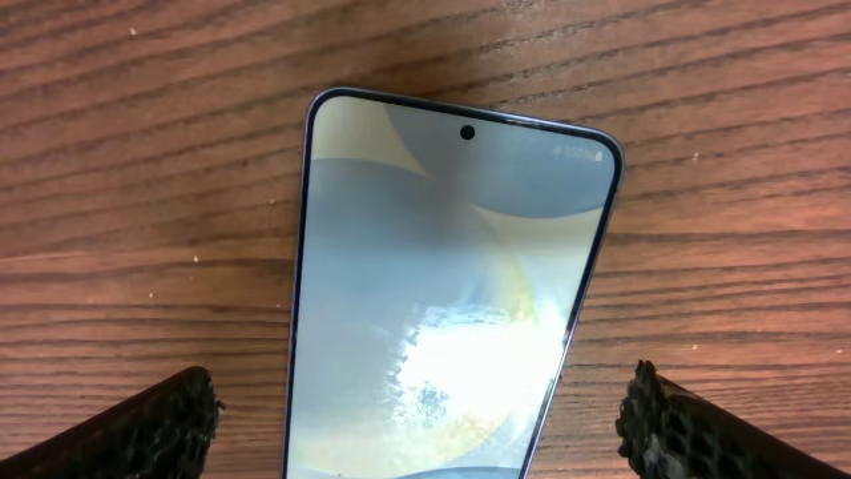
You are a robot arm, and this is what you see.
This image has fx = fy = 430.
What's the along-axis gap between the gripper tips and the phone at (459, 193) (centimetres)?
3.5 cm.
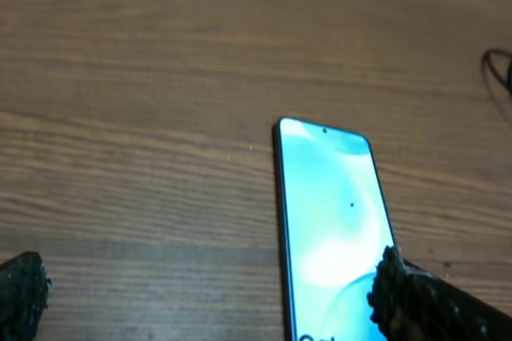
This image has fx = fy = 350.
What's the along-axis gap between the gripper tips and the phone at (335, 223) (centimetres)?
9.8 cm.
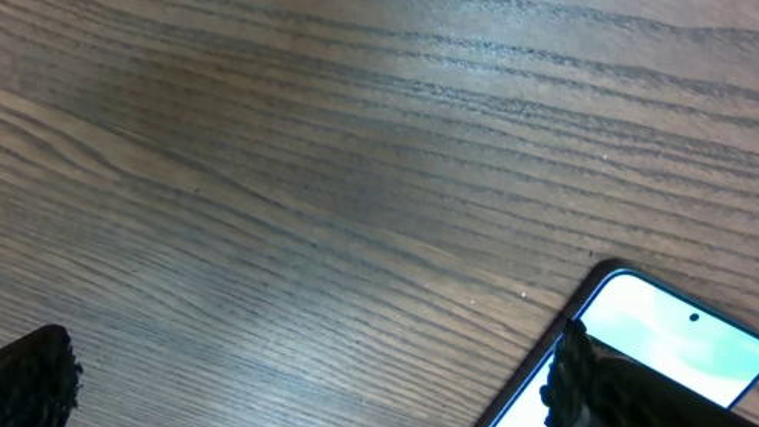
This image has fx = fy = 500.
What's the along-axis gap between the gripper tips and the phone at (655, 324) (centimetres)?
7.0 cm.
